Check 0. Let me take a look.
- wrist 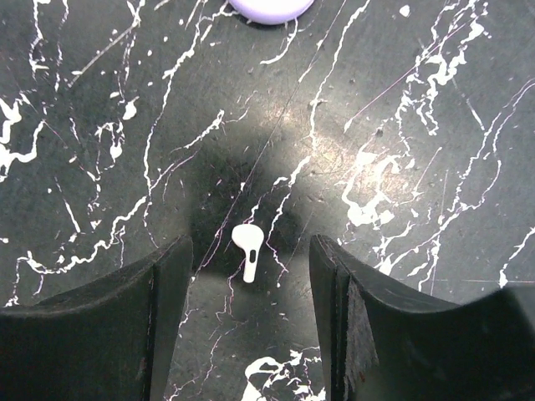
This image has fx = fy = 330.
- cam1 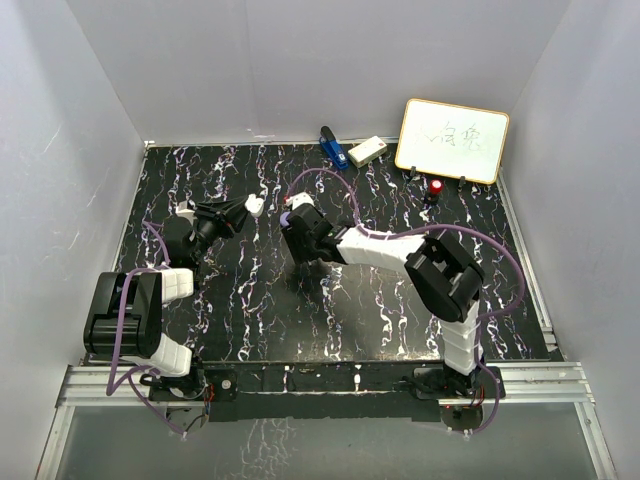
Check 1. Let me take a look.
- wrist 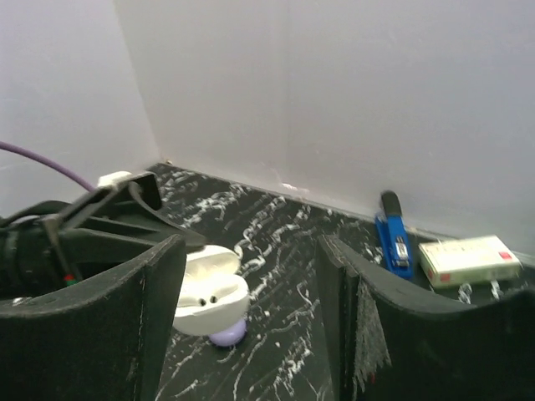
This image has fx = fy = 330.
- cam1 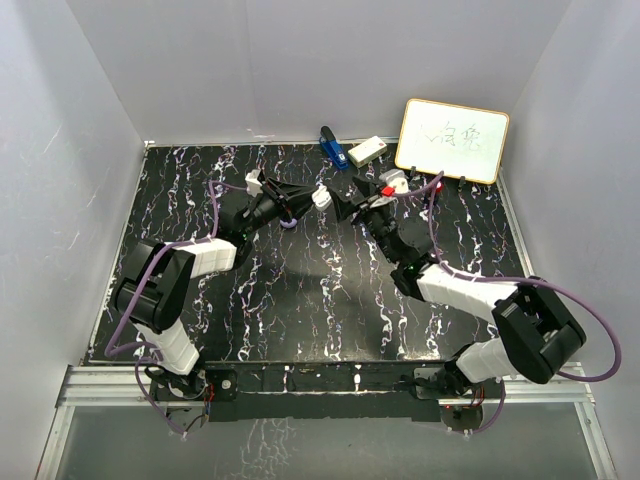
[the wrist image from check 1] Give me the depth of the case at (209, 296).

189 millimetres

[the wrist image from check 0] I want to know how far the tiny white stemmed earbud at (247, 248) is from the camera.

180 millimetres

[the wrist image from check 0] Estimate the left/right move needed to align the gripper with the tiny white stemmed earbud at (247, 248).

3 millimetres left

